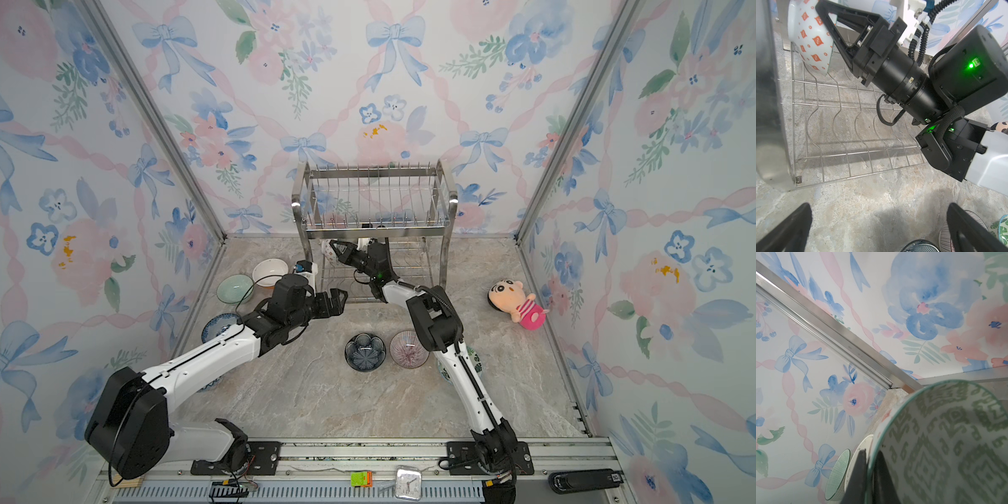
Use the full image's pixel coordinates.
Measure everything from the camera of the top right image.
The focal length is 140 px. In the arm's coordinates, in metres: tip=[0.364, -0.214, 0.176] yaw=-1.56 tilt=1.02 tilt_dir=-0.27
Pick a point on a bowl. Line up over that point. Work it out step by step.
Bowl: at (811, 43)
Going straight down, the gripper lands at: (836, 211)
Error right in the image ≈ -0.079 m
Error up in the image ≈ 0.184 m
Image right, in the arm's axes = (cos(yaw), sin(yaw)) = (cos(-1.56), sin(-1.56)) = (0.011, -1.000)
Image up, in the arm's axes = (-sin(yaw), cos(yaw)) = (1.000, 0.011)
Move = error right × image right + error up × image up = -0.079 × (0.011, -1.000) + 0.184 × (1.000, 0.011) = (0.183, 0.081) m
Target = tip + move = (0.364, -0.214) + (0.183, 0.081) = (0.547, -0.133) m
Length of the move = √(0.183² + 0.081²) = 0.200 m
Lined up to begin with (within 0.02 m)? 0.200 ≥ 0.02, so no
